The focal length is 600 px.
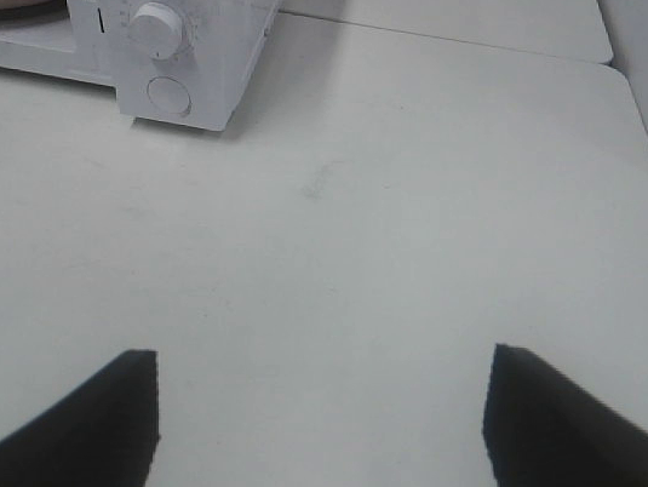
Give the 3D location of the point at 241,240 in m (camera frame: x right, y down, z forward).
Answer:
(-0.064, -0.002, 0.469)

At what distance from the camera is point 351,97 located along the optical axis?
602mm

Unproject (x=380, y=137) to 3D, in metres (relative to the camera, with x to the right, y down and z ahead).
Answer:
(0.053, -0.100, 0.567)

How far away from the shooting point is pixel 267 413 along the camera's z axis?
382 mm

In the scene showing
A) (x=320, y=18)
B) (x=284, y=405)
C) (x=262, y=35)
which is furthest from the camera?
(x=320, y=18)

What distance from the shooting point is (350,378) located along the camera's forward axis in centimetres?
40.2

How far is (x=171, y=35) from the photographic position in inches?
17.43

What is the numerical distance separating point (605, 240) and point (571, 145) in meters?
0.120

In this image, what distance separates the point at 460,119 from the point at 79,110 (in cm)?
35.9

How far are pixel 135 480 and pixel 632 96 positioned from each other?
2.246ft

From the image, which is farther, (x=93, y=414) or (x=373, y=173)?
(x=373, y=173)

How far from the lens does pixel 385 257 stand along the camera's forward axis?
47.3 cm

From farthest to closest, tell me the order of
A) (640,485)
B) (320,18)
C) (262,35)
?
(320,18) > (262,35) > (640,485)

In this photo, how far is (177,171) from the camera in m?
0.512

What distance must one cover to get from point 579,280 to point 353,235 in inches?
7.10

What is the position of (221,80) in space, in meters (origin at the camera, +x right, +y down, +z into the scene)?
(-0.083, -0.131, 0.484)

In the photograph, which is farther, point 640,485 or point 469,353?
point 469,353

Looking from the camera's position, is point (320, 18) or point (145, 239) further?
point (320, 18)

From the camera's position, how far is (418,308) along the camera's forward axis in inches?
17.52

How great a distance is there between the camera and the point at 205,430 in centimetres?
37.1

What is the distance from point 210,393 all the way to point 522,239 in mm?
280

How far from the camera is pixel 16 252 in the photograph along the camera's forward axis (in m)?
0.442

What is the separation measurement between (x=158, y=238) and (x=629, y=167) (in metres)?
0.434
